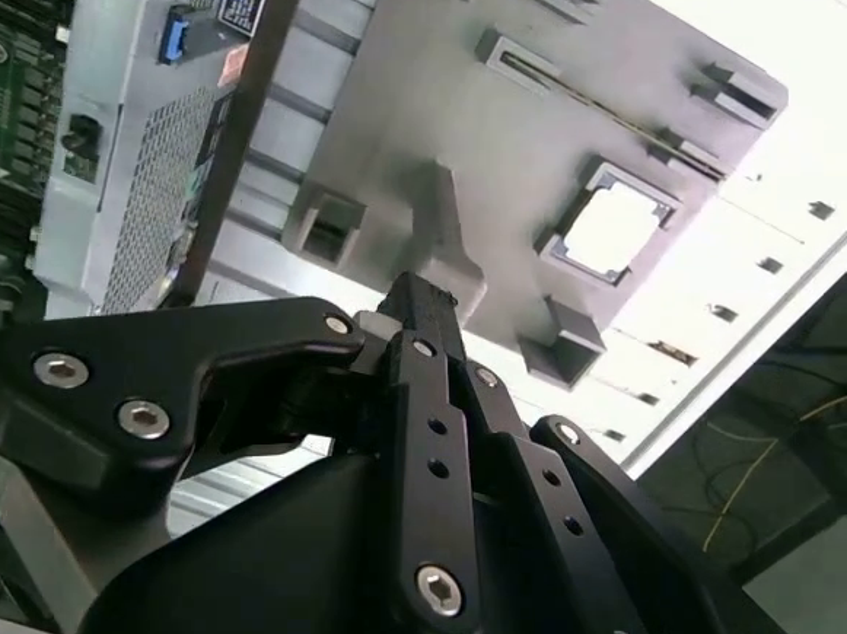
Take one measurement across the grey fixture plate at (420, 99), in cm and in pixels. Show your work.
Real size ≈ 21.5 cm
Edge pixels: (350, 72), (689, 222)
Size in the image = √((689 − 350)² + (222 − 72)²) = 371 px
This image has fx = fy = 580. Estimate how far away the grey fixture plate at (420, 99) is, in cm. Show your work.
Depth = focal length × real size ÷ size in the image = 580 × 21.5 ÷ 371 = 33.6 cm
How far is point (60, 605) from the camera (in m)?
0.065
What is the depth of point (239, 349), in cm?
9.2
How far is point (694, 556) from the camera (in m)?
0.094
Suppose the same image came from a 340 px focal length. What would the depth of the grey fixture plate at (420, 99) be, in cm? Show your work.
Depth = focal length × real size ÷ size in the image = 340 × 21.5 ÷ 371 = 19.7 cm
